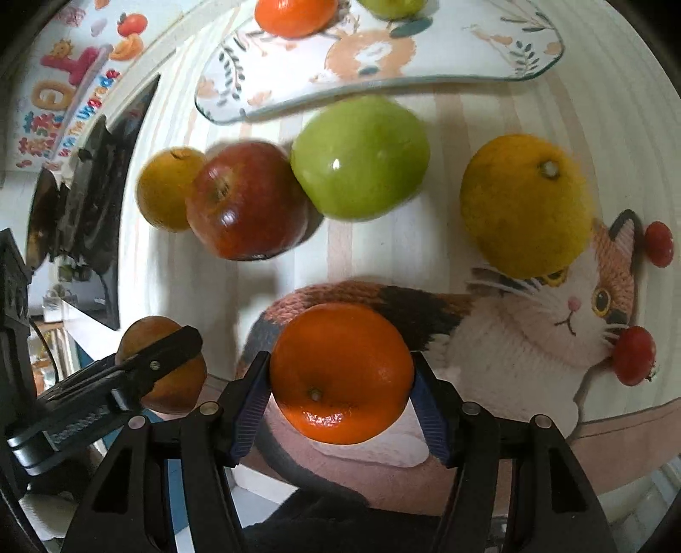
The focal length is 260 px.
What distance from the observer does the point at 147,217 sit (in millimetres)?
137

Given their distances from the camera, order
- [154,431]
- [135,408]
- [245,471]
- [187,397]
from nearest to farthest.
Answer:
[154,431], [135,408], [187,397], [245,471]

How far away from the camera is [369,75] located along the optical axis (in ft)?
0.39

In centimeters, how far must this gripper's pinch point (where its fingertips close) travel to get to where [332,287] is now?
4.0

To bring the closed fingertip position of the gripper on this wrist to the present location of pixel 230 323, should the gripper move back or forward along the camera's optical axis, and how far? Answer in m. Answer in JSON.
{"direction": "forward", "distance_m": 0.044}

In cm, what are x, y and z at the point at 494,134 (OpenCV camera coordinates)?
(8.4, -8.4, 10.6)

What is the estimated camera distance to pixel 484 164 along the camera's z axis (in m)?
0.07

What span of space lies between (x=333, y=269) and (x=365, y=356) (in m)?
0.07

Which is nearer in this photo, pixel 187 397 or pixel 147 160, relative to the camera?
pixel 187 397

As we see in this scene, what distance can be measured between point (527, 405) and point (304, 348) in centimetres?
12.3

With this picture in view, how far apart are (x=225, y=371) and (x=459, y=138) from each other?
0.22 metres

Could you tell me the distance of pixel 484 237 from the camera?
84 millimetres

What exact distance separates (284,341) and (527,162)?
0.11m

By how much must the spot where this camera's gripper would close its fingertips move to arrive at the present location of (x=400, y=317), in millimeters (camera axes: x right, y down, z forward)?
(30, -22, 2)

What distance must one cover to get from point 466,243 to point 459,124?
0.07m

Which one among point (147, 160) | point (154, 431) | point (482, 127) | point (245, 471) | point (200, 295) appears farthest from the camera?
point (245, 471)

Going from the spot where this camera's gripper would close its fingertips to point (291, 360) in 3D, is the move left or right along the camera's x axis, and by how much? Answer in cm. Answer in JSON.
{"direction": "left", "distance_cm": 1.9}

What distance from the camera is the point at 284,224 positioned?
117 mm

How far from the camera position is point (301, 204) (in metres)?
0.12

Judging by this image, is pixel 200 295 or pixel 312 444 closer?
pixel 312 444

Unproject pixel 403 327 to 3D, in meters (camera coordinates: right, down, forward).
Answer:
(0.033, 0.020, 0.130)

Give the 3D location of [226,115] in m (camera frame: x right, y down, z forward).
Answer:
(-0.078, -0.121, 0.142)

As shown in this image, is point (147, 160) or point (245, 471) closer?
point (147, 160)

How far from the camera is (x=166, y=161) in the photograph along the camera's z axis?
125mm

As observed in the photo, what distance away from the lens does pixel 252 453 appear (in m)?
0.17

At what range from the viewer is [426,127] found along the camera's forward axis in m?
0.12

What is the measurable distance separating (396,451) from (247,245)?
5.54 inches
